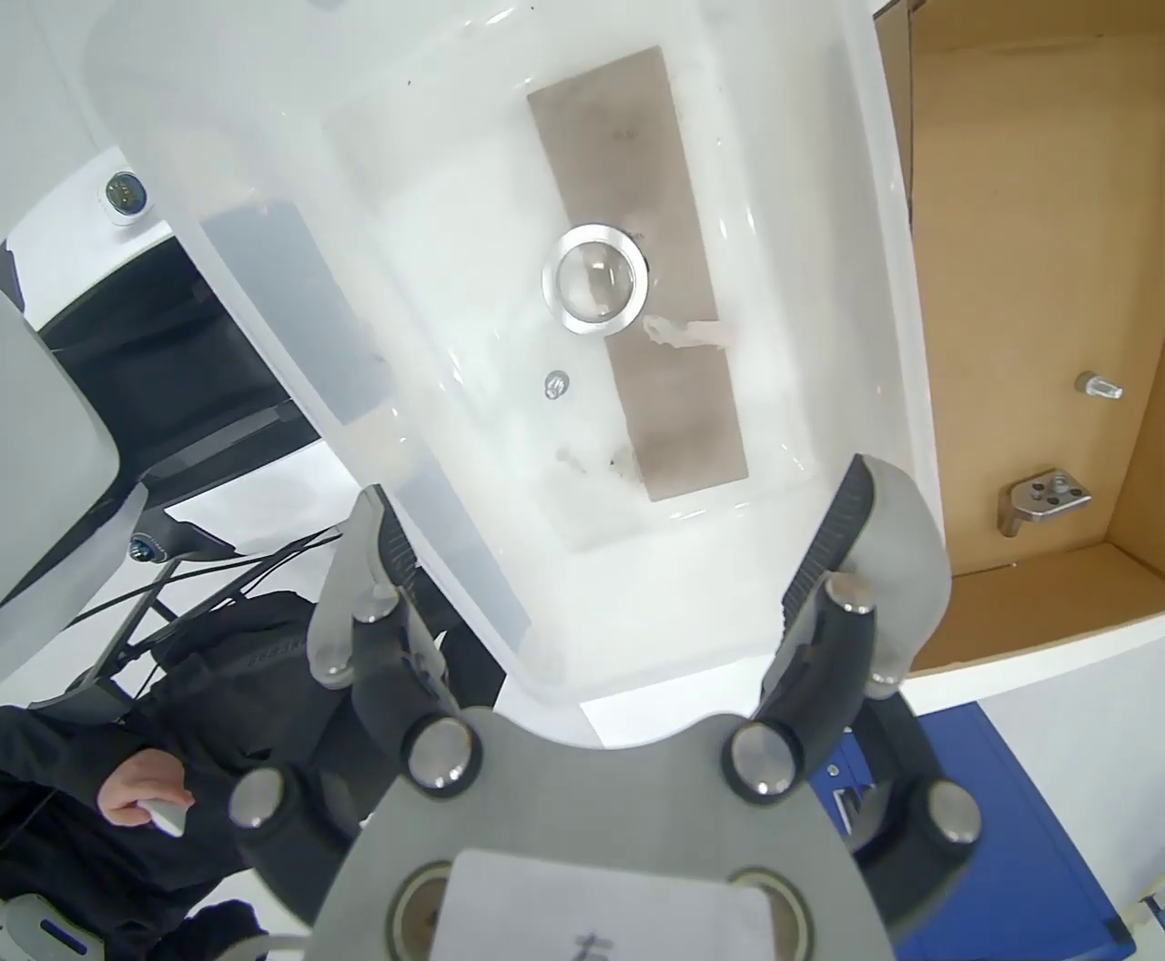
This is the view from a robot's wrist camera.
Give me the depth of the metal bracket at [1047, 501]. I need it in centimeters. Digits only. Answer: 25.3
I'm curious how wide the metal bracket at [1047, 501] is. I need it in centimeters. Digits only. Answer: 2.8
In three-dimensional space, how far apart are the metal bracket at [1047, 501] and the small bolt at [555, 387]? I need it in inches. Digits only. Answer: 11.8
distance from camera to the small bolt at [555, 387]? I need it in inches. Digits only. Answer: 9.4
